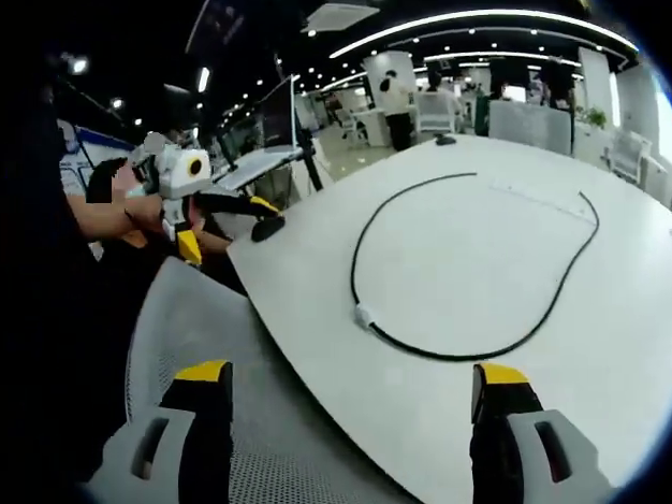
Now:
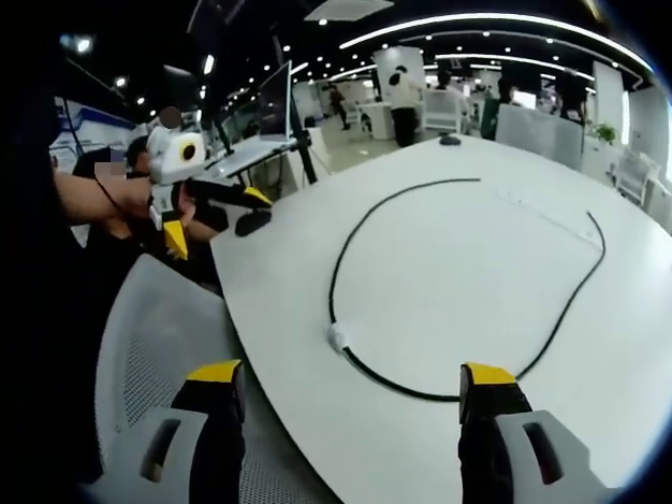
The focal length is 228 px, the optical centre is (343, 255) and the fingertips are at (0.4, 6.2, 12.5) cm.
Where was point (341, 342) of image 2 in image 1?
[367, 318]
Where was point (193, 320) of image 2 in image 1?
[220, 317]
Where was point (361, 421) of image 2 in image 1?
[392, 386]
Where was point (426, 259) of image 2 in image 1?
[433, 245]
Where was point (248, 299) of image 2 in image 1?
[273, 295]
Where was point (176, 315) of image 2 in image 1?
[204, 313]
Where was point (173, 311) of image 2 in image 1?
[201, 309]
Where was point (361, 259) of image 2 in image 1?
[375, 251]
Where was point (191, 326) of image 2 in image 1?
[218, 322]
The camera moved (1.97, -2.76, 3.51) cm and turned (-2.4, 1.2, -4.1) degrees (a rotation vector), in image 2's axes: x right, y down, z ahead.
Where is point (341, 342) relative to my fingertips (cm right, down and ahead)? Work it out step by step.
Same point in image 1: (367, 318)
Lens distortion: small
Without the rotation = (367, 318) rotated by (2.4, -1.2, 4.1) degrees = (358, 309)
Parallax in y = 309 − 342 = -33 px
Pixels from centre = 309 − 255 = 54 px
Depth = (focal length × move down − pixels from centre × move ahead) / parallax = (228 × (-2.76) − 54 × 3.51) / (-33) = (-629.28 − 189.54) / (-33) = -818.82 / (-33) = 24.8 cm
Right of the camera ≈ -0.3 cm
Down from the camera ≈ 9.9 cm
Offset = (right, down, depth) − fingertips = (-0.3, 9.9, 24.8) − (0.4, 6.2, 12.5) = (-0.7, 3.7, 12.3) cm
If I closed now, would that point be between the fingertips? no
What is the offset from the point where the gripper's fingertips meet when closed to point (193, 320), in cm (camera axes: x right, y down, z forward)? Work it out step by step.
Same point in image 1: (220, 317)
Lens distortion: too large to triangulate
Depth ≈ 26.0 cm
Right of the camera ≈ -21.1 cm
Down from the camera ≈ 9.1 cm
Offset = (right, down, depth) − fingertips = (-21.1, 9.1, 26.0) − (0.4, 6.2, 12.5) = (-21.5, 2.9, 13.5) cm
If I closed now, would that point be between the fingertips? no
